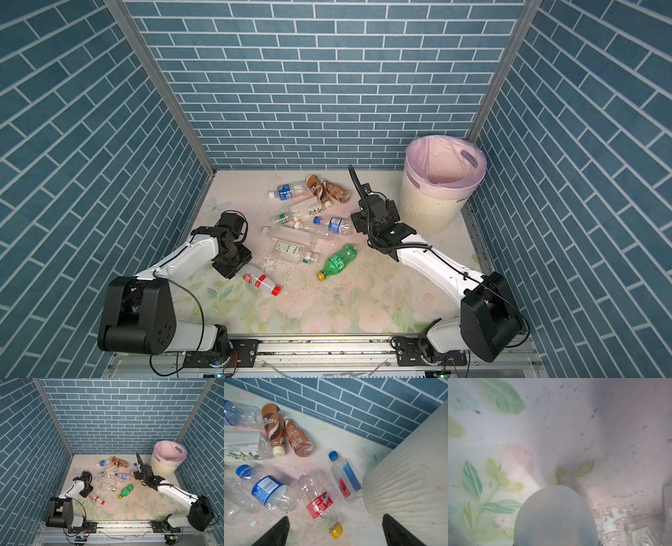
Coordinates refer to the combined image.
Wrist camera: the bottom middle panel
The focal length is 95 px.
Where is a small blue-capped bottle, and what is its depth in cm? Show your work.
Location: (346, 478)
Endpoints: (331, 451), (356, 499)
Size in the image = sqrt((356 - 331)^2 + (499 - 451)^2) = 54 px
Actual size: about 16.2 cm
Distance from the camera = focal length * actual size / size in the image = 95 * 16.2 / 54 = 28.5 cm
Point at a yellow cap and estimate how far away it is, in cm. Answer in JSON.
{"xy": [336, 531], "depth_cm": 21.4}
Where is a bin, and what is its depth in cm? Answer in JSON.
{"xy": [416, 479], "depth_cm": 17.6}
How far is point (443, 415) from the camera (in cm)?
13.4
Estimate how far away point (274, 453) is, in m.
0.285
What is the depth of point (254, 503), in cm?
23.3
